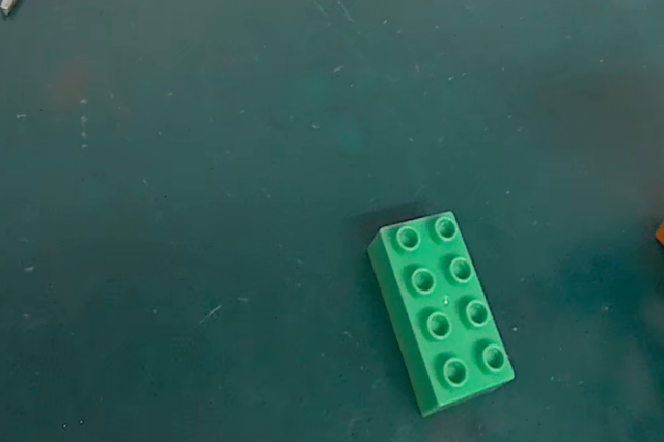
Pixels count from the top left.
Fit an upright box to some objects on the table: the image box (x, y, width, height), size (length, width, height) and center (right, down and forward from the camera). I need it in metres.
1. green toy brick: [368, 212, 147, 204], [0.062, 0.033, 0.022], [0.038, 0.030, 0.255] m

